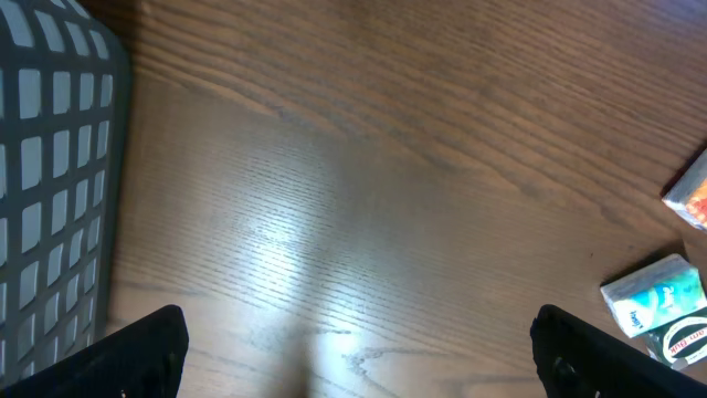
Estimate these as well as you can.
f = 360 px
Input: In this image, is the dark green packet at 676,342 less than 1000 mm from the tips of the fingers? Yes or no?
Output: Yes.
